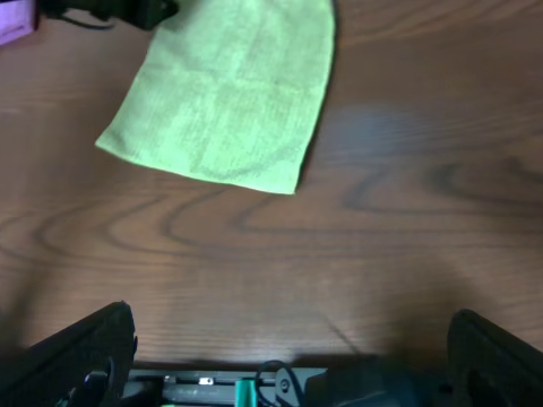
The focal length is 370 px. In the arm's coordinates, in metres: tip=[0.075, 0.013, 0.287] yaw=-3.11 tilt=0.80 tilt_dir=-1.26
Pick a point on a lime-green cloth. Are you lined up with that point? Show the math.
Lime-green cloth: pixel (215, 120)
Spot straight below the gripper: (372, 331)
Error right in the picture ≈ -0.186 m
Error up in the picture ≈ 0.266 m
Picture right, in the arm's axes = (cos(yaw), sin(yaw)) = (cos(-3.11), sin(-3.11)) = (-1.000, -0.032)
Picture up, in the arm's axes = (-sin(yaw), cos(yaw)) = (0.032, -1.000)
Move = error right × picture right + error up × picture up = -0.186 × (-1.000, -0.032) + 0.266 × (0.032, -1.000) = (0.195, -0.260) m
New position = tip + move = (0.075, 0.013) + (0.195, -0.260) = (0.270, -0.247) m
Distance to move = √(0.195² + (-0.260)²) = 0.325 m
Lined up (within 0.02 m)? 0.325 ≥ 0.02, so no
